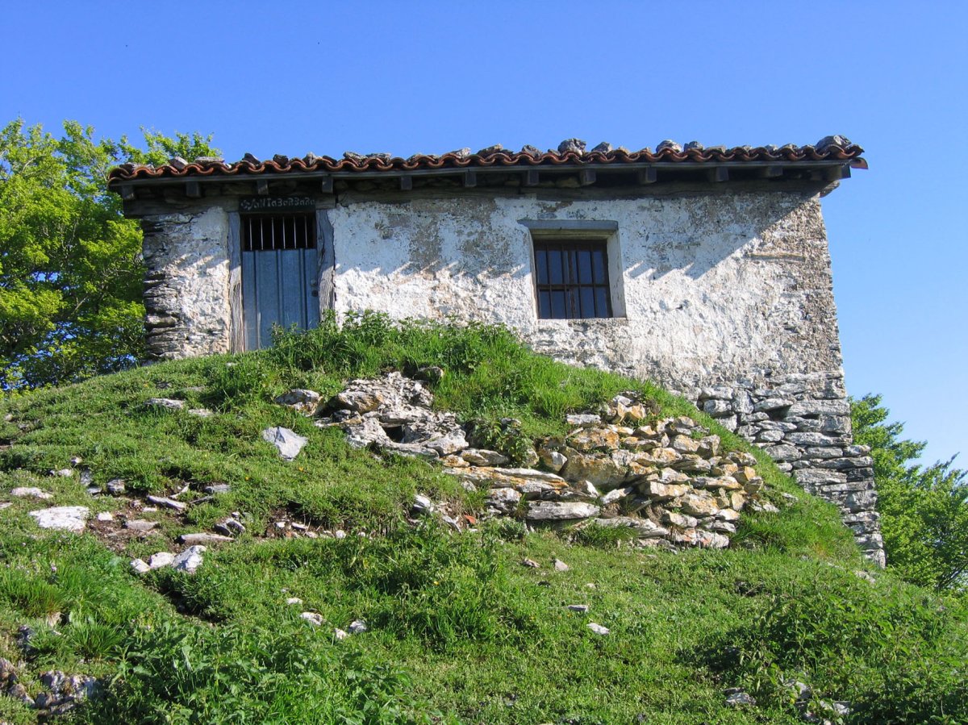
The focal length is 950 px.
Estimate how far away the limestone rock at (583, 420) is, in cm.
919.5
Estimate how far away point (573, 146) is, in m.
11.57
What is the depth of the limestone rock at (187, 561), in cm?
602.0
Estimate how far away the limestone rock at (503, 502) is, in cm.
807.8
